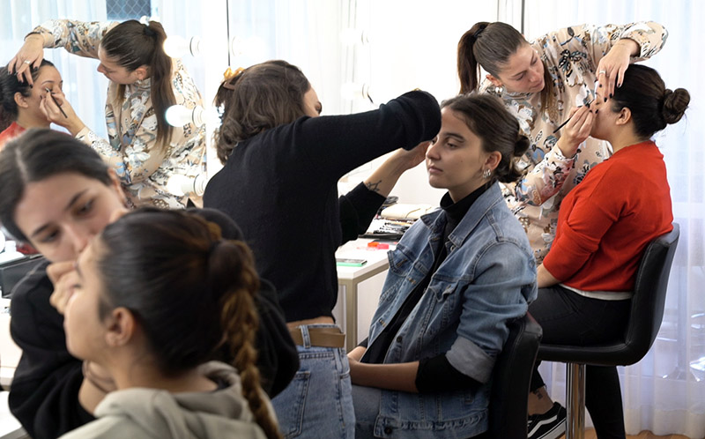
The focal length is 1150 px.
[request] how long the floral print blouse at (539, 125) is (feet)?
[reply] 2.3 ft.
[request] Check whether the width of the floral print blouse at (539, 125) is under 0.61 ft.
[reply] No.
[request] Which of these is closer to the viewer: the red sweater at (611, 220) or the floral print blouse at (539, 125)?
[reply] The red sweater.
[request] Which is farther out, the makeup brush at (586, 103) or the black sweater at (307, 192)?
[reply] The makeup brush.
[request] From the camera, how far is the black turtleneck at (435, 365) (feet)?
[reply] 8.3 ft.
